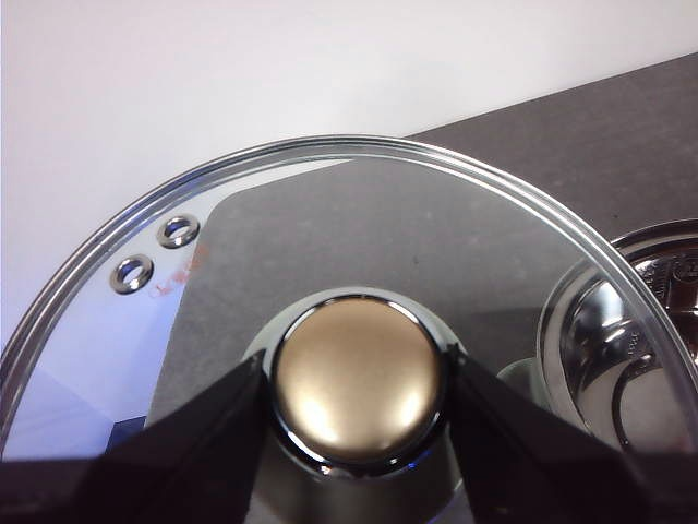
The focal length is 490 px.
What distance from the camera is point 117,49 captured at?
733 millimetres

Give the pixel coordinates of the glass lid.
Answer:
(327, 241)

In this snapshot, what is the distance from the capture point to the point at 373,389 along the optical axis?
106 mm

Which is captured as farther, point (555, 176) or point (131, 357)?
point (131, 357)

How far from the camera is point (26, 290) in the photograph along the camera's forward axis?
1.06 m

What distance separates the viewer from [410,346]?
4.29 inches

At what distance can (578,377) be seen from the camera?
0.39 meters

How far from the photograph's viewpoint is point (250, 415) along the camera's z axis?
0.11 meters

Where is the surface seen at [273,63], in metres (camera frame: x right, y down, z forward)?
(-0.127, -0.301, 0.752)

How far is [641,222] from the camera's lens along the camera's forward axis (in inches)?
22.44

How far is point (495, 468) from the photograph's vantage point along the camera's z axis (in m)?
0.09

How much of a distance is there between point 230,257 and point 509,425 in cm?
72.8

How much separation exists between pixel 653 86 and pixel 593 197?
258 mm

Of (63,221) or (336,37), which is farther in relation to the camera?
(63,221)

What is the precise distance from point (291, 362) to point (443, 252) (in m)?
0.54

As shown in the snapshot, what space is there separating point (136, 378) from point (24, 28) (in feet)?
2.19

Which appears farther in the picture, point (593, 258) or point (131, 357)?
point (131, 357)

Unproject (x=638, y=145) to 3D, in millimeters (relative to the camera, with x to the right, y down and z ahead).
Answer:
(373, -155, 660)
